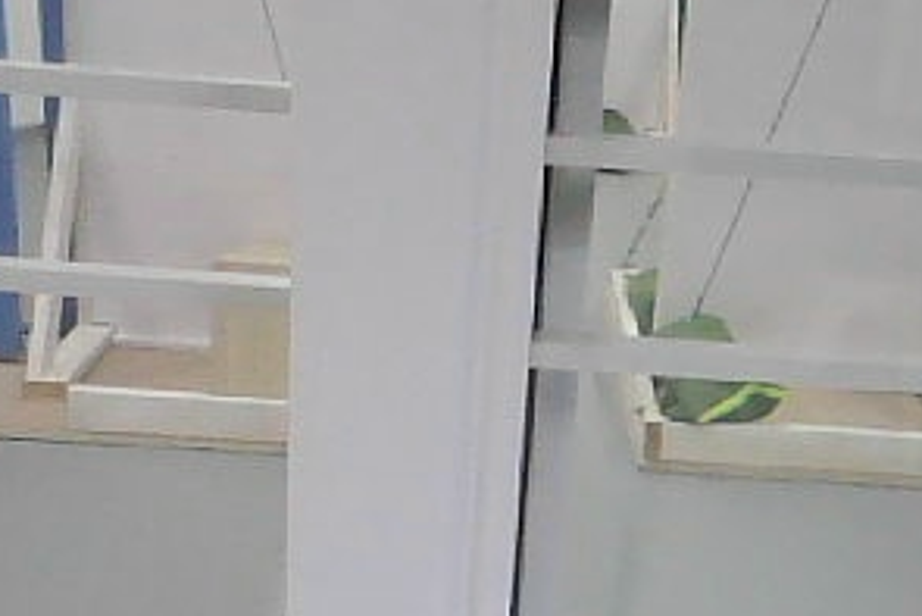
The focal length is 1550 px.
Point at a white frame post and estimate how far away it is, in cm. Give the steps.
Position in the image: (395, 354)
Opposite edges: (296, 333), (531, 341)
Apparent size = sqrt((531 - 296)^2 + (341 - 333)^2) = 235 px
Physical size ≈ 7.3 cm
Depth = focal length * physical size / apparent size = 1550 * 7.3 / 235 = 48.1 cm
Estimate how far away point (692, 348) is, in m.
0.50
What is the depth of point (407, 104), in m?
0.46
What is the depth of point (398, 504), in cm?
50.7
